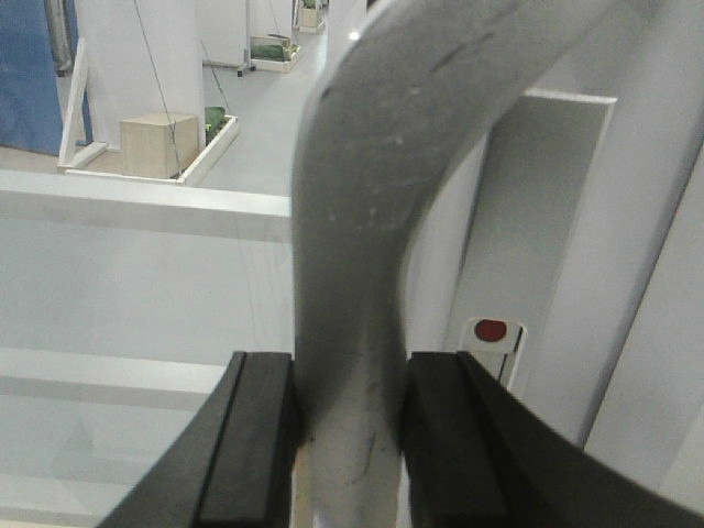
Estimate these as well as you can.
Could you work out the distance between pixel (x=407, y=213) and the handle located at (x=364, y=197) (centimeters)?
0.7 centimeters

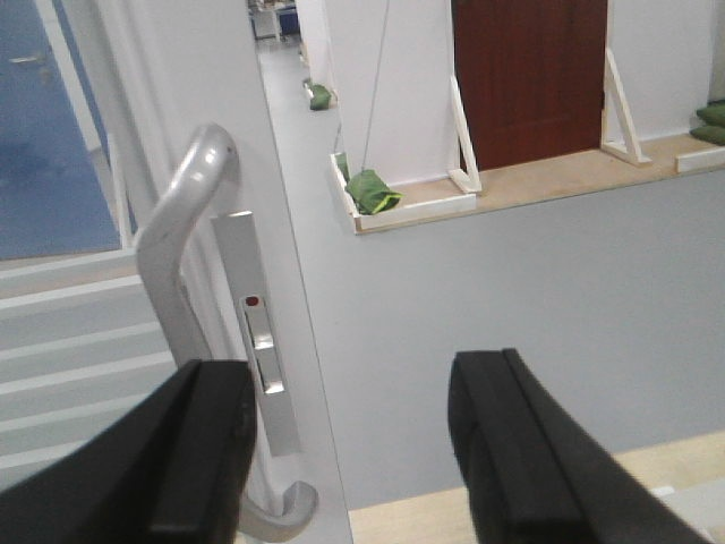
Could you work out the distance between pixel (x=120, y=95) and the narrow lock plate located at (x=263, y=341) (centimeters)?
19.3 centimeters

